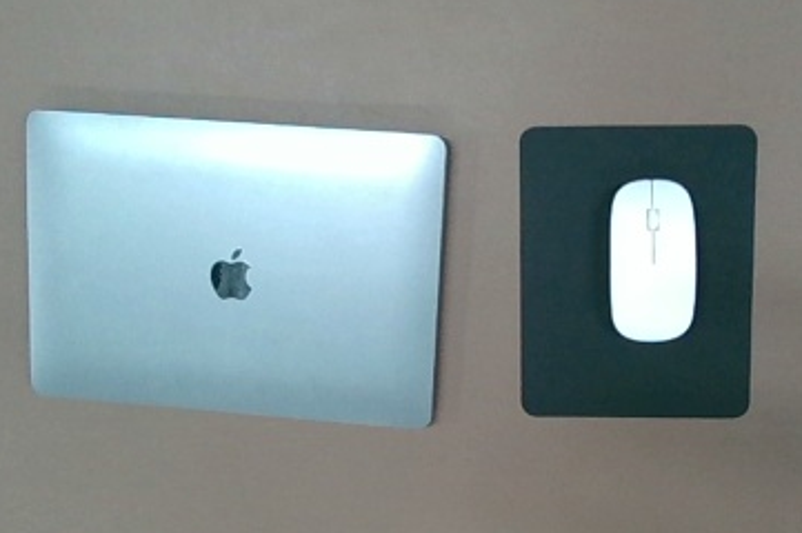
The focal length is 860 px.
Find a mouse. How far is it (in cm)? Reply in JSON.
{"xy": [652, 212], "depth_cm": 57.8}
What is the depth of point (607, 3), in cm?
59.0
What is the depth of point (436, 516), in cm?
64.9
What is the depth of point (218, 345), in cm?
63.1
